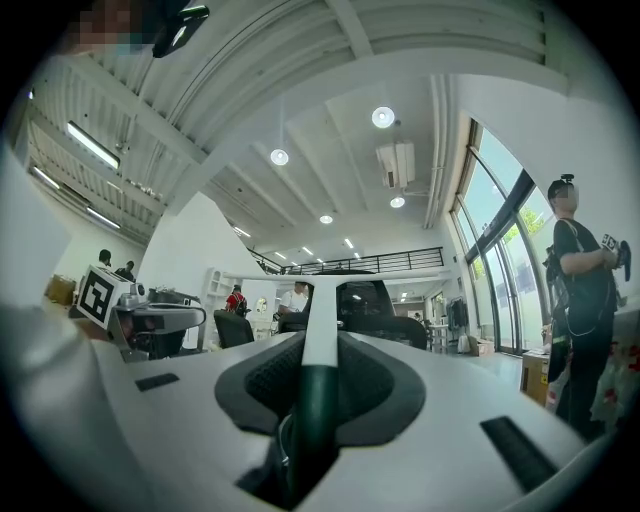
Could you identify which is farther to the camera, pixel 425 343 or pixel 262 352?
pixel 425 343

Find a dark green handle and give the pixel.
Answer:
[315, 400]

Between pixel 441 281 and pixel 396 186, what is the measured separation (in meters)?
3.894

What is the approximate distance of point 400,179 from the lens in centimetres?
416.2

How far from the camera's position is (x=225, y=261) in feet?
12.298

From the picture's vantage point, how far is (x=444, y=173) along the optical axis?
3.158 meters

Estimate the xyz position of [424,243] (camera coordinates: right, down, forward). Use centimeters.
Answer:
(398.3, -56.8, 519.2)

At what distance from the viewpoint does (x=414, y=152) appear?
3.383 m

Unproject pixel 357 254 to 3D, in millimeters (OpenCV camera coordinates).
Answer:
(1500, -151, 6266)

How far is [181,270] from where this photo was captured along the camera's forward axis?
2562 millimetres

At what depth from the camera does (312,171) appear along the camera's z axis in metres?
4.916

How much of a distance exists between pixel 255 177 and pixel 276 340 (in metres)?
6.298

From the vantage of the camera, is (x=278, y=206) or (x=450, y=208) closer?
(x=450, y=208)

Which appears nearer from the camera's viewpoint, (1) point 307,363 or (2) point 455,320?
(1) point 307,363

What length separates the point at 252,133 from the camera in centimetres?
106.8

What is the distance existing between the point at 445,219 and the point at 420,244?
1.364m

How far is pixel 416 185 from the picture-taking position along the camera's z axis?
14.316 ft

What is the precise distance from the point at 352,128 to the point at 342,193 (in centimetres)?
254.5
